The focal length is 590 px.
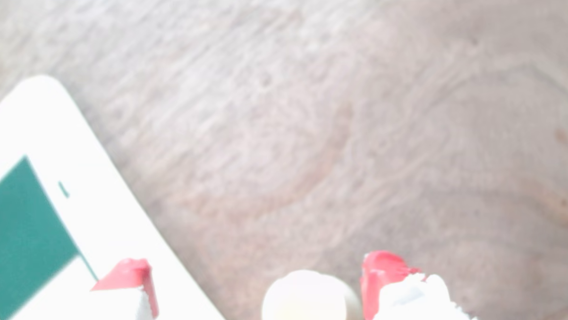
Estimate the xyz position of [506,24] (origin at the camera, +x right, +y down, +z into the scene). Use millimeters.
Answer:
(63, -39, 152)

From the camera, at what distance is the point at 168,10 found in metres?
0.169

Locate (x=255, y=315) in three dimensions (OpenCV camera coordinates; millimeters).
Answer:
(-7, 38, 139)

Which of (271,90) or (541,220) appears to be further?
(271,90)

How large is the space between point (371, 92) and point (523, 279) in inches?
2.48

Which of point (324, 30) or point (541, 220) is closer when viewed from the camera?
point (541, 220)

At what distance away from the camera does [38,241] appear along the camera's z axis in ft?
0.500

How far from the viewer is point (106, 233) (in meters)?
0.150

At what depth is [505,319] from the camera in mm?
130

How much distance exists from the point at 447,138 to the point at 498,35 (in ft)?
0.116

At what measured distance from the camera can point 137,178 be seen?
6.07 inches

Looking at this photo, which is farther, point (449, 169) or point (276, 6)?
point (276, 6)

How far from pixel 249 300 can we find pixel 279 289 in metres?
0.034

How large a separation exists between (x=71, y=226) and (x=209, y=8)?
0.075 metres

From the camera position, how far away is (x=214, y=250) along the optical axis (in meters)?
0.146

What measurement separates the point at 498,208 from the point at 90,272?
0.108 metres

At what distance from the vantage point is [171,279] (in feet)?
0.472

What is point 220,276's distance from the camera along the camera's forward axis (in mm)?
144

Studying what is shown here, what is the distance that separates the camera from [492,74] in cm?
14.9

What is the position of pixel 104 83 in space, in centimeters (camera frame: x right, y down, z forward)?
(-5.3, -2.2, 16.5)

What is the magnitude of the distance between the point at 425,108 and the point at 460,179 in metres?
0.021
